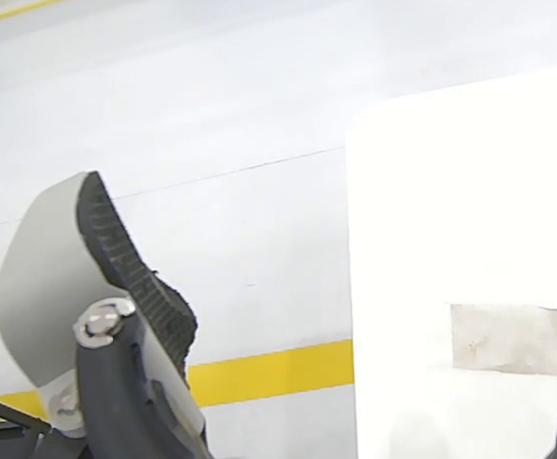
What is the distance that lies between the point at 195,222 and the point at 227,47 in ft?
2.91

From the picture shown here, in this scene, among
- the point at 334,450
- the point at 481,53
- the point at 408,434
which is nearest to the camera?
the point at 408,434

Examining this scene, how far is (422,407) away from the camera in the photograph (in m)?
0.31

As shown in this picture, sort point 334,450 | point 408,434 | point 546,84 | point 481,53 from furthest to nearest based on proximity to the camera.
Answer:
point 481,53 > point 334,450 > point 546,84 > point 408,434

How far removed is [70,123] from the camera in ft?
6.73

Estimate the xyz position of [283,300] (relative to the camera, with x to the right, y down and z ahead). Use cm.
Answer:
(1.4, 17.8, 126.3)

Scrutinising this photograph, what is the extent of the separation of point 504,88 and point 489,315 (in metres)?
0.24

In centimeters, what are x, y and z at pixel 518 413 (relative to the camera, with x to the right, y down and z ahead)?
(15.0, 11.7, 29.1)

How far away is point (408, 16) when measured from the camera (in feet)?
5.75

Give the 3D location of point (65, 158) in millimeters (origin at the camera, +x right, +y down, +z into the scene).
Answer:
(-786, -266, 1926)

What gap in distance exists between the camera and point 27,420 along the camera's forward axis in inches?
47.23

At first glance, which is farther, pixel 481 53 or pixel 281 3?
pixel 281 3

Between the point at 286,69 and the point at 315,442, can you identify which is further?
the point at 286,69

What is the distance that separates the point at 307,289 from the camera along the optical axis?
1.25 meters

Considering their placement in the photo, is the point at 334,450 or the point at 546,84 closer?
the point at 546,84

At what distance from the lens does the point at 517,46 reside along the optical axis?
146.7 centimetres

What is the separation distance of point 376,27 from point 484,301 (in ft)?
5.48

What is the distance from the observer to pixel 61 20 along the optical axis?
269.8cm

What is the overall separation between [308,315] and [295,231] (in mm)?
256

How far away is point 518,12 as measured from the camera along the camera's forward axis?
1563 millimetres

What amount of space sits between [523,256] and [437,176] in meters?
0.11

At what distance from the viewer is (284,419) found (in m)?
1.11

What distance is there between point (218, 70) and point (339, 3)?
57.9 cm
